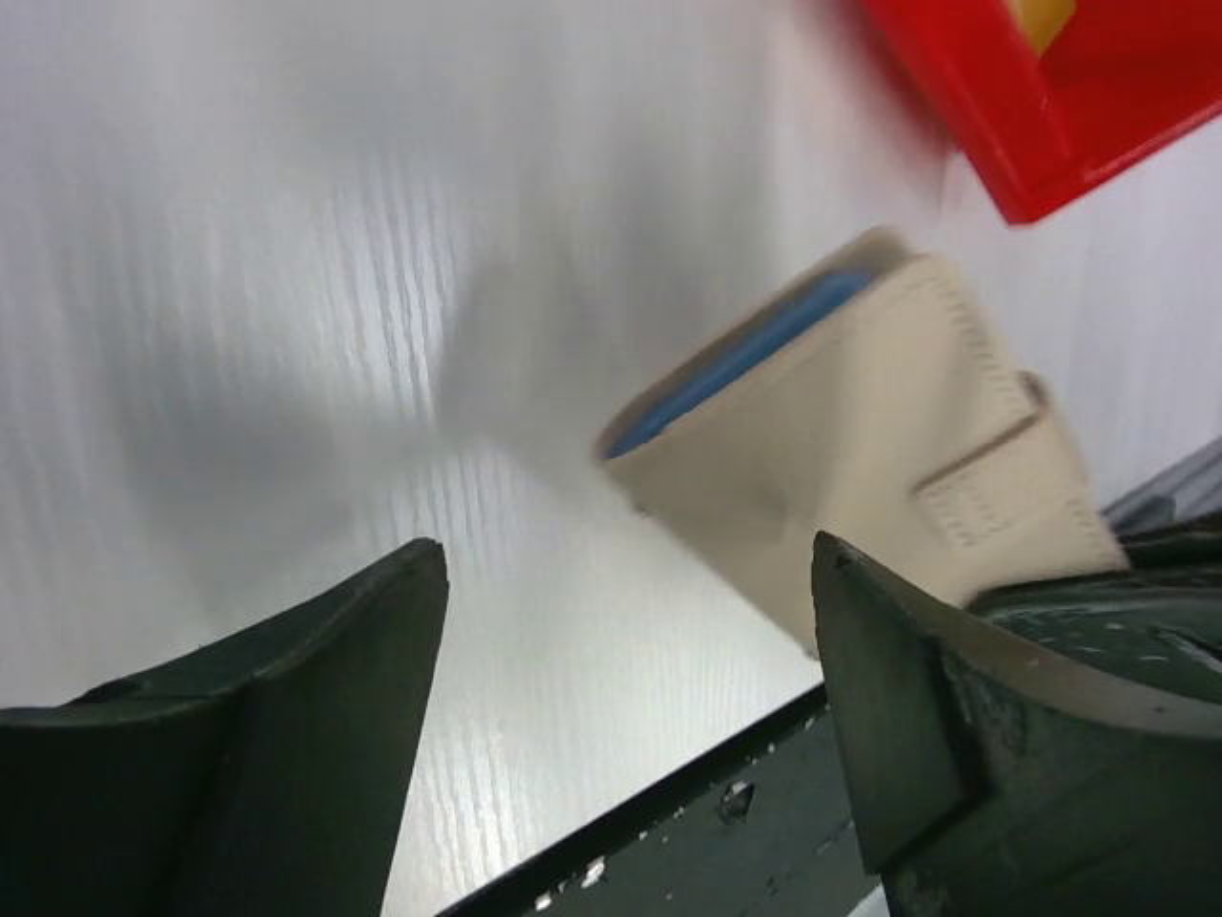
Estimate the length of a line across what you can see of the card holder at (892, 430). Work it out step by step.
Physical size ~ 7.4 cm
Edge pixels: (736, 588), (1026, 373)
Size in the image = sqrt((1026 - 736)**2 + (588 - 373)**2) = 361 px
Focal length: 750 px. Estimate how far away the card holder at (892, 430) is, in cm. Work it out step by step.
Distance from the camera = focal length * physical size / size in the image = 750 * 7.4 / 361 = 15.4 cm
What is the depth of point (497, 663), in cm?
19.2
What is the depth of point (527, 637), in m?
0.197
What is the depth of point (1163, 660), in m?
0.156
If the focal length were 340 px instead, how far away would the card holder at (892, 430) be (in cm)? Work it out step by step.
Distance from the camera = focal length * physical size / size in the image = 340 * 7.4 / 361 = 7.0 cm
